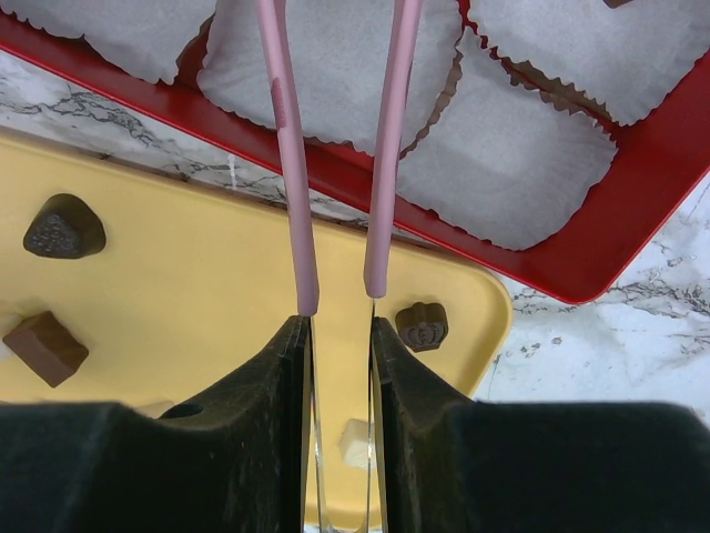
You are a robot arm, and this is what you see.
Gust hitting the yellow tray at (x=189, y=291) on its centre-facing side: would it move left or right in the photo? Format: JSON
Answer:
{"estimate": "left"}
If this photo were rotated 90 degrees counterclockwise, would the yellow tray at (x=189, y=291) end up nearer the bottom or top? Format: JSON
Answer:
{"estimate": "bottom"}
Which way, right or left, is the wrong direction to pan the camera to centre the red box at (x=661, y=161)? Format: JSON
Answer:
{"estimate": "left"}
